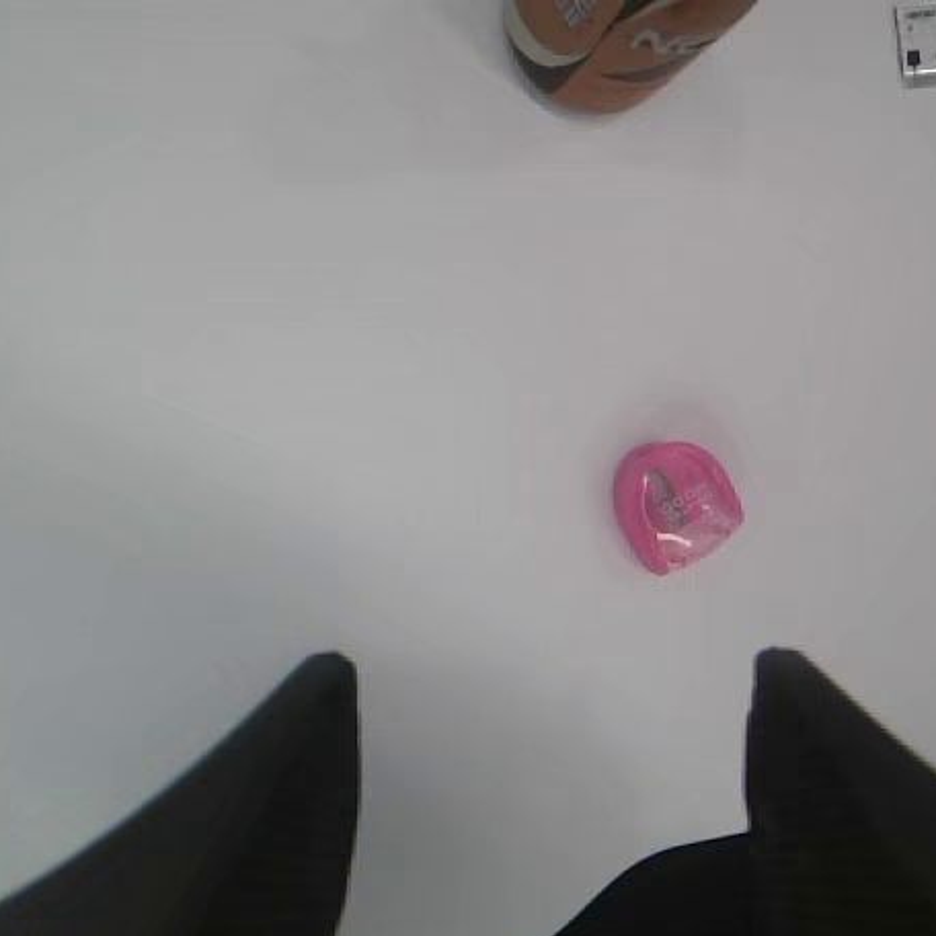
Input: Cropping in from just one edge, from which edge, bottom or top, would the coffee bottle at (598, 56) survive longer than the pink sharpener?
Output: bottom
Input: To drag a selection box from the center of the pink sharpener to the center of the coffee bottle at (598, 56) in top-origin pixel coordinates, would the y displacement be positive or negative?
Output: negative
Input: If we cropped this photo down to only its left half, would the pink sharpener still be in it?
Output: no
Input: In a right-to-left scan of the image, is the pink sharpener met after or before the midpoint?
Output: before
